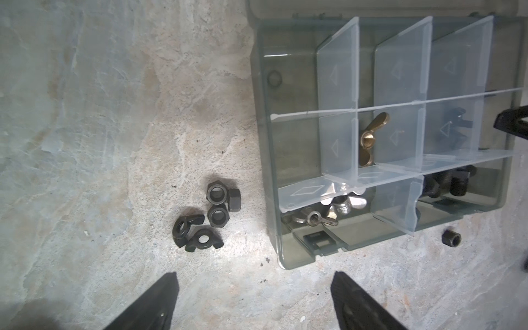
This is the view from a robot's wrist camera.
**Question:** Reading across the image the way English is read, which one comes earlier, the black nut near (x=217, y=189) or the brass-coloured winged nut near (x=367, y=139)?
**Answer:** the black nut

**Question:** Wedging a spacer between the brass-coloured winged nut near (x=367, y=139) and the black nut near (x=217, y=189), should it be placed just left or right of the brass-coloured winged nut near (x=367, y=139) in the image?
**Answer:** left

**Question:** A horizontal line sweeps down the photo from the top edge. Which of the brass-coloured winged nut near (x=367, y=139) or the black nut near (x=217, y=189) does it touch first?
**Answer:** the brass-coloured winged nut

